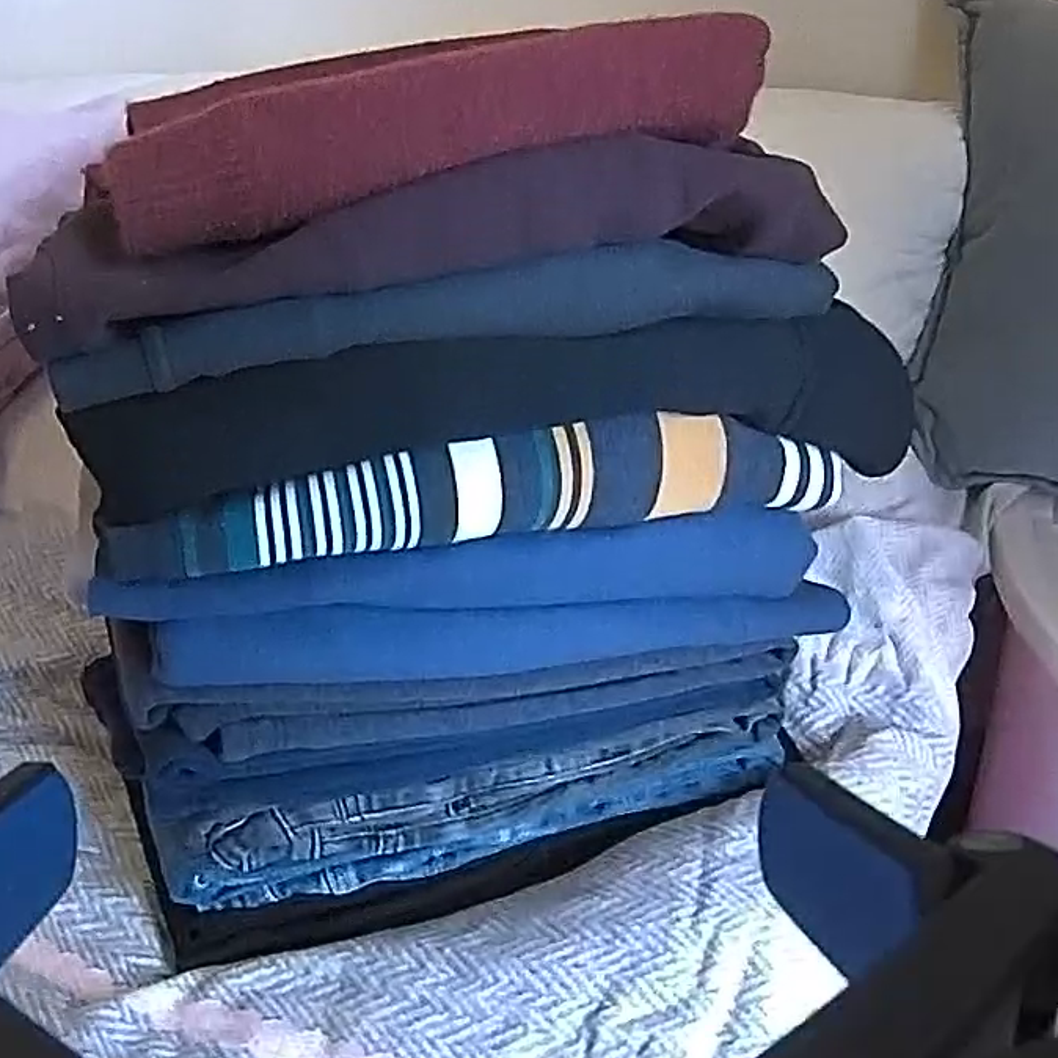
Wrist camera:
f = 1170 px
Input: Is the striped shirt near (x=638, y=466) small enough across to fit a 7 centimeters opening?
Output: yes
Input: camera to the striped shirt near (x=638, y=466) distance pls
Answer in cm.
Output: roughly 48 centimeters
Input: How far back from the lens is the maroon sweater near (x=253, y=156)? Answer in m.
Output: roughly 0.41 meters
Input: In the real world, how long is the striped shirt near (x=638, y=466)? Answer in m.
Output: roughly 0.31 meters
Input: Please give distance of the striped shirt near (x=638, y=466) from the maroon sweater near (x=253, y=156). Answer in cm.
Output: roughly 20 centimeters
